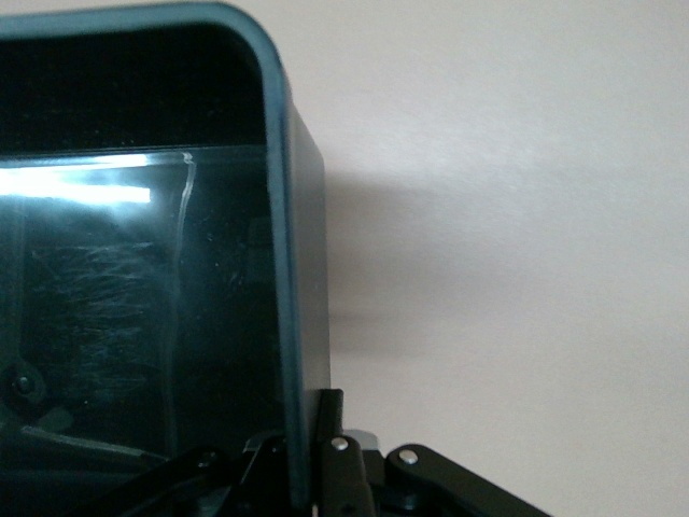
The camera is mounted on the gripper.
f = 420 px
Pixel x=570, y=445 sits 28.1 centimetres from the camera.
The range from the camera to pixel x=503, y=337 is 27.2 centimetres.
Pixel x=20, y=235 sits 24.6 centimetres from the camera.
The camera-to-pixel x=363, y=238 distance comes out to 26.8 centimetres.
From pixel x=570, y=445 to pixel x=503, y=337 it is 9.1 centimetres.
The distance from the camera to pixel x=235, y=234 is 23.3 centimetres.
